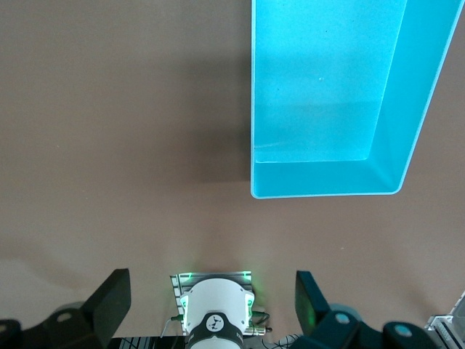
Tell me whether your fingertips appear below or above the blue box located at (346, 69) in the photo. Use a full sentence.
The fingertips appear below the blue box located at (346, 69) in the photo.

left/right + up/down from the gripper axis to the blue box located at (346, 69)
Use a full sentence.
The in-plane displacement from the gripper axis to the blue box located at (346, 69) amounts to 19.2 centimeters to the right and 19.5 centimeters up.

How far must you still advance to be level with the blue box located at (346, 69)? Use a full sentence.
Counting only the direction the gripper points, the blue box located at (346, 69) is ahead of the jaw tips by 30.5 centimeters.

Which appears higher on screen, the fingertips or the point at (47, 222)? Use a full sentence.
The point at (47, 222) is higher in the picture.

